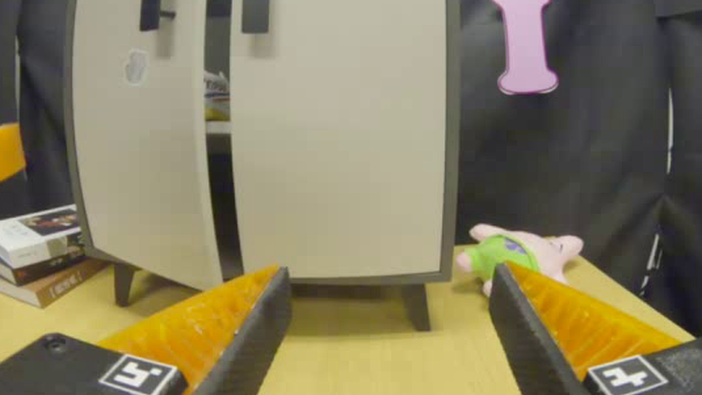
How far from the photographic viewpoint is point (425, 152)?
19.31 inches

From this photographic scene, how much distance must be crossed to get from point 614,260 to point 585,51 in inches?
26.70

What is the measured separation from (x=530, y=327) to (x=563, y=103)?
3.221 ft

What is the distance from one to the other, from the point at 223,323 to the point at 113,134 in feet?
1.27

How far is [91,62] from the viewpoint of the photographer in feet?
1.35

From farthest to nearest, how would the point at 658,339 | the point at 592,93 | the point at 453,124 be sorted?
the point at 592,93, the point at 453,124, the point at 658,339

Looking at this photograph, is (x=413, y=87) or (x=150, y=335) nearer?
(x=150, y=335)

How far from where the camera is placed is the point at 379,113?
18.44 inches

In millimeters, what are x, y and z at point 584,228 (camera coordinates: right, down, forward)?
(622, 127, 1019)

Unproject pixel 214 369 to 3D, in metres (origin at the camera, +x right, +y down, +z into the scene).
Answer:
(-0.034, 0.051, 0.095)

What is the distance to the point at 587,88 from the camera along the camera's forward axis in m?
0.90

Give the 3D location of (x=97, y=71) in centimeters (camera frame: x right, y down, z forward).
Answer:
(-30.0, -14.6, 40.7)

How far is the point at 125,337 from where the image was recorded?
0.330 ft

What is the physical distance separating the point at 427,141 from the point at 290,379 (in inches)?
14.68

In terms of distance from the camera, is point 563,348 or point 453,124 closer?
point 563,348

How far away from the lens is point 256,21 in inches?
15.47

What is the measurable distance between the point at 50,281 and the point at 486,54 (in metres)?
1.03

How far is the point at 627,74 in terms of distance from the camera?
34.25 inches

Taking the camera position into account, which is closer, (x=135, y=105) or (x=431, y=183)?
(x=135, y=105)

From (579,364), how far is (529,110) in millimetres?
959

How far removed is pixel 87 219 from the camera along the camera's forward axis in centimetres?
49.4

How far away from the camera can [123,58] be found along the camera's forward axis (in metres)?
0.38

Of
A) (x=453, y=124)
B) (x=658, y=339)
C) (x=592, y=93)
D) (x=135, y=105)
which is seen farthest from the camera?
(x=592, y=93)
